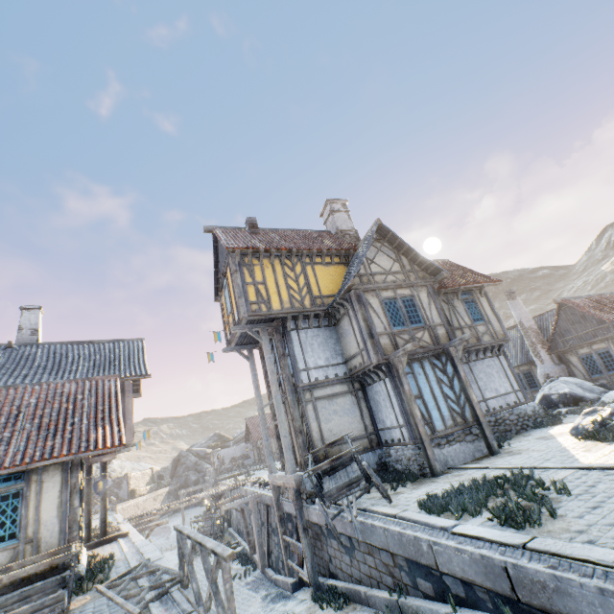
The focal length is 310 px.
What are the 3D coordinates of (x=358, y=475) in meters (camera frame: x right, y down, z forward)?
(1.44, 4.74, 8.64)

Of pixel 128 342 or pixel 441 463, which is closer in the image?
pixel 441 463

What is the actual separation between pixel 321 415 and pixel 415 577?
20.6 ft

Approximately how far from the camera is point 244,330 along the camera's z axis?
41.9 feet

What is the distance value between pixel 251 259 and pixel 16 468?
9.99 m

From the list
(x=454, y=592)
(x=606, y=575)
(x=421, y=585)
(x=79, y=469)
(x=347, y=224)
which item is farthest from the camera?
(x=347, y=224)

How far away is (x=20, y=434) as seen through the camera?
31.6 ft

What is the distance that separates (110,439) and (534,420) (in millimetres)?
17366

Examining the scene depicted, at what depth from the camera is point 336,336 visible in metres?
13.9

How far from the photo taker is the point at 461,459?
10.7 m

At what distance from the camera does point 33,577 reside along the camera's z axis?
8164mm

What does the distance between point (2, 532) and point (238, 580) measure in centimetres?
1065

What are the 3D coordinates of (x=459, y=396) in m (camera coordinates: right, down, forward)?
(5.87, 3.46, 11.84)

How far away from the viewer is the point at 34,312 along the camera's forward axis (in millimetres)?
17141

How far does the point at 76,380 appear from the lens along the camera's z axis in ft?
39.9

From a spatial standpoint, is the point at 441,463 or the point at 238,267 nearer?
the point at 441,463

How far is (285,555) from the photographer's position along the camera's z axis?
39.7 feet

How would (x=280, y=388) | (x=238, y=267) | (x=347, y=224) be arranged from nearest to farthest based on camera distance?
1. (x=238, y=267)
2. (x=280, y=388)
3. (x=347, y=224)

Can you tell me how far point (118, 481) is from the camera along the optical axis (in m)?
39.3

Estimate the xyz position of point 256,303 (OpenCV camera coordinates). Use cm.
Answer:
(-205, -14, 1252)

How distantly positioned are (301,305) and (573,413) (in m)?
13.8

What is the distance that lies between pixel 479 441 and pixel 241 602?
11.2m

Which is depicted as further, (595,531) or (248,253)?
(248,253)
